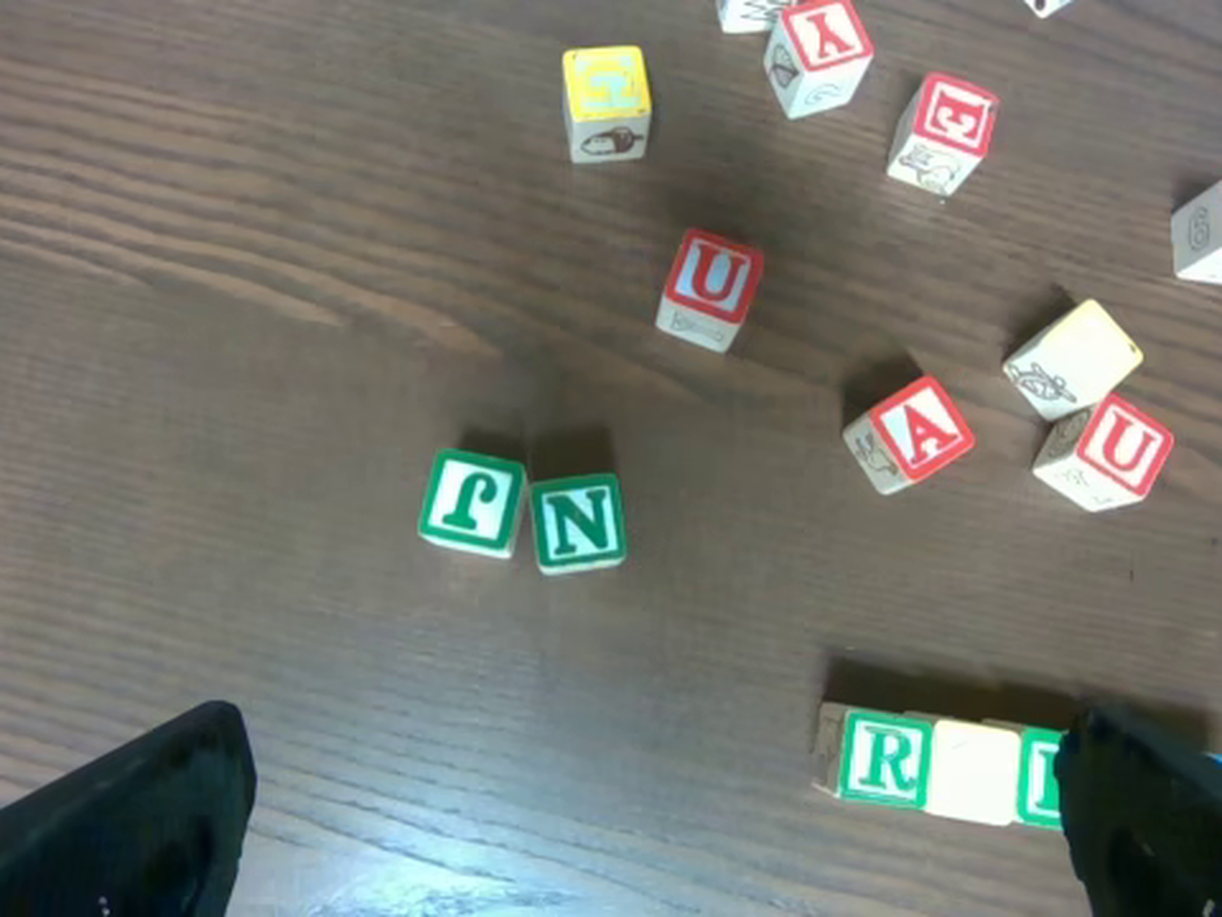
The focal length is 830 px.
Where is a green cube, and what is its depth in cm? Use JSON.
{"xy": [1034, 742], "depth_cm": 27.3}
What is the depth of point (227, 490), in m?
0.296
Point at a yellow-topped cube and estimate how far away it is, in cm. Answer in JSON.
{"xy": [604, 90], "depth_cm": 30.6}
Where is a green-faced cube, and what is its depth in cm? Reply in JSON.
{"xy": [474, 487], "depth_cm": 27.3}
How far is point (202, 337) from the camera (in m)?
0.306
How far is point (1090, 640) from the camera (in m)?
0.312
